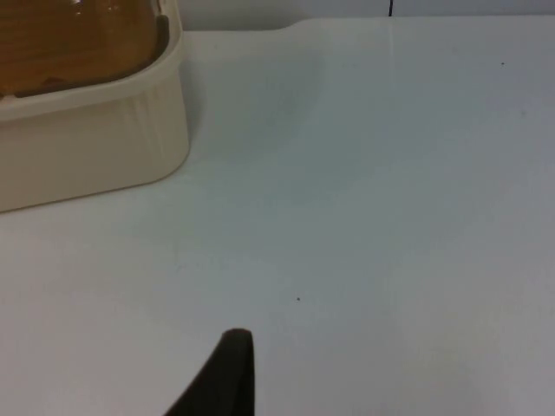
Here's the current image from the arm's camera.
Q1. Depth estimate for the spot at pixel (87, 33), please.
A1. Roughly 16.9 inches.

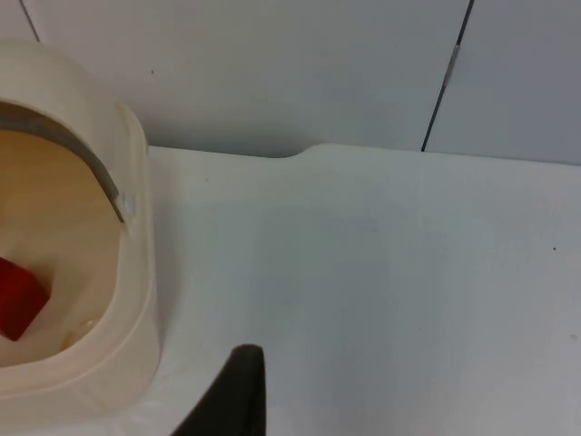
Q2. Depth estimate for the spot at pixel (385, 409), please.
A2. Roughly 18.3 inches.

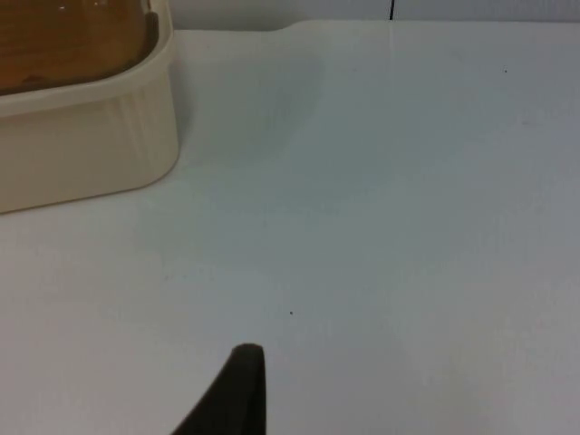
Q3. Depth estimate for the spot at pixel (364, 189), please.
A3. Roughly 20.9 inches.

